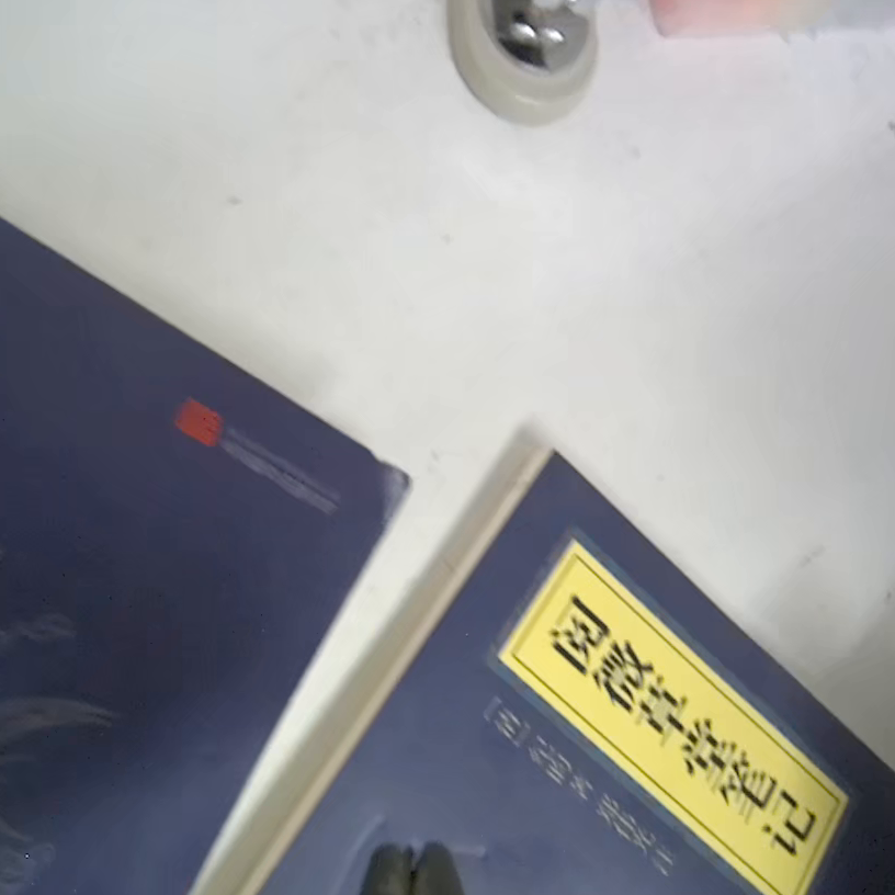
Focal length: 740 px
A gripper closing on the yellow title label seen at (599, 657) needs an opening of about 31 mm.
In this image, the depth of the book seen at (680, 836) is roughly 168 mm.
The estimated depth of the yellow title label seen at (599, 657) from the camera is 167 mm.
